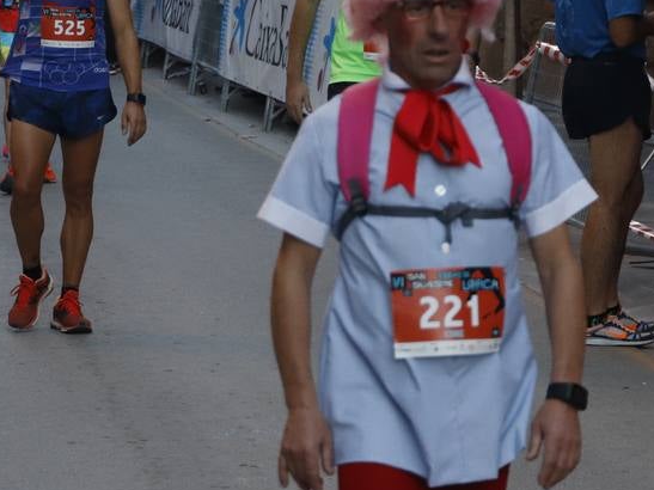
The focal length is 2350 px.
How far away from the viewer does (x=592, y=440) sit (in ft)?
25.6

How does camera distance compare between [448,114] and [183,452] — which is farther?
[183,452]

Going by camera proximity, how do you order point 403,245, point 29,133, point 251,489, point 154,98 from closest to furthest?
point 403,245
point 251,489
point 29,133
point 154,98

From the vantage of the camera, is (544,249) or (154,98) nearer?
(544,249)

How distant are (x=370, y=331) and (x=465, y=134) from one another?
1.24 ft

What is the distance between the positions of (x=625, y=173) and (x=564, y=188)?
4.99 m

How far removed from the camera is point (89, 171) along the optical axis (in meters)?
9.34

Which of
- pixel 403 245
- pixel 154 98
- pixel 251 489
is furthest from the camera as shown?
pixel 154 98

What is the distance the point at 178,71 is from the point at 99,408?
13.2 metres

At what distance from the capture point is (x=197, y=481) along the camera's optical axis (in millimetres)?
7092

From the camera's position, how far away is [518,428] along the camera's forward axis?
4.15 metres

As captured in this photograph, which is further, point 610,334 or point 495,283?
point 610,334

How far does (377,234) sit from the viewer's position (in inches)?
159

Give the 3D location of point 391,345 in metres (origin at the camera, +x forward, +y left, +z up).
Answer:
(4.05, -0.11, -0.17)

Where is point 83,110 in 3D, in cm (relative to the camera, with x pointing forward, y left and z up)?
(930, 97, 53)

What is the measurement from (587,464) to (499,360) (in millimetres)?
3437

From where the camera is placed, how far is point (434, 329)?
13.2 feet

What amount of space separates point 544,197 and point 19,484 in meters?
3.29

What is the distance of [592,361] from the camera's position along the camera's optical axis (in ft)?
29.9

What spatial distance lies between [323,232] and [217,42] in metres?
14.8

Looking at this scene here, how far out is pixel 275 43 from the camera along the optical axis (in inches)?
652

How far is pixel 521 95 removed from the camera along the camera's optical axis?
13.2 metres

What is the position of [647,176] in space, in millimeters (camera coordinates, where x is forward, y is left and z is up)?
(14205, -1919, 414)
